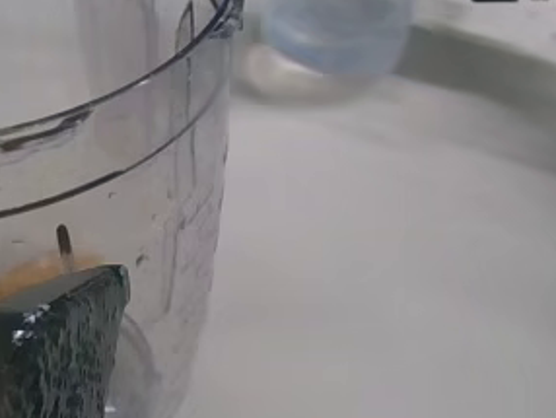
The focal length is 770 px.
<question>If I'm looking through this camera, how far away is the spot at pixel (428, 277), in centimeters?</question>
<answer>33.9</answer>
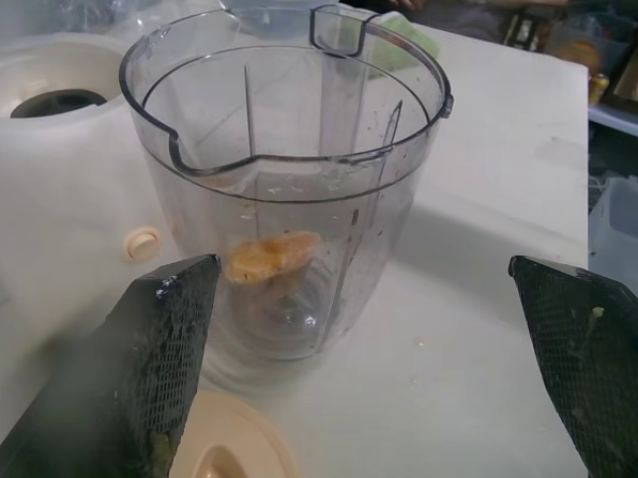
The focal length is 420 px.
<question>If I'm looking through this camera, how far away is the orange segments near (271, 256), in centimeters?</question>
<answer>16.5</answer>
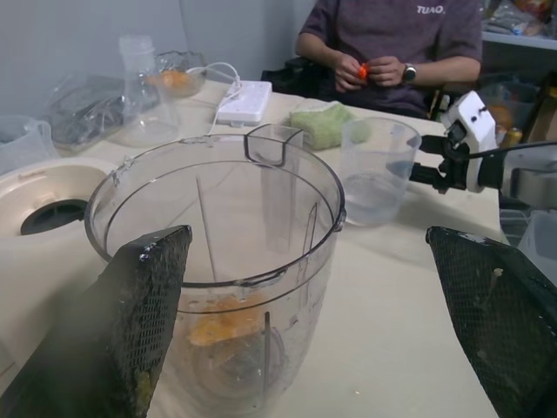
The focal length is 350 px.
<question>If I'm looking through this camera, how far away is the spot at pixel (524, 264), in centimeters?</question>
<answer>6.8</answer>
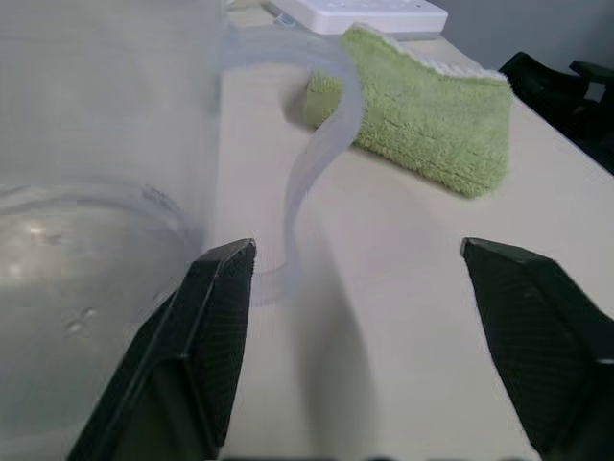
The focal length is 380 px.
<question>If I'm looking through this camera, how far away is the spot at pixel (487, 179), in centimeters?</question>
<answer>21.2</answer>
